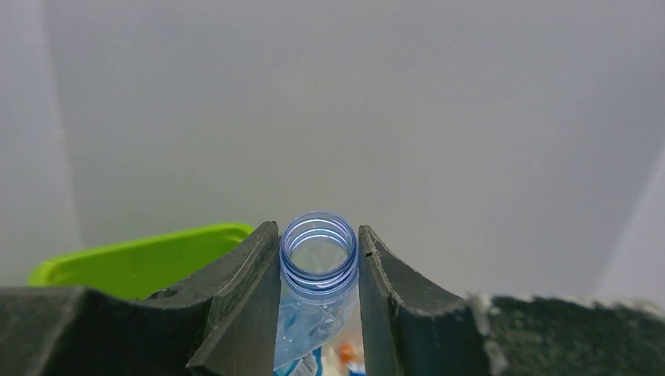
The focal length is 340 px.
the point at (136, 167) distance to camera - 60 centimetres
the point at (623, 294) distance to camera - 80 centimetres
the point at (380, 193) distance to camera - 68 centimetres
the point at (375, 283) distance to camera - 8 centimetres
the point at (439, 230) distance to camera - 73 centimetres
the point at (446, 250) distance to camera - 75 centimetres
the point at (472, 184) depth value - 69 centimetres
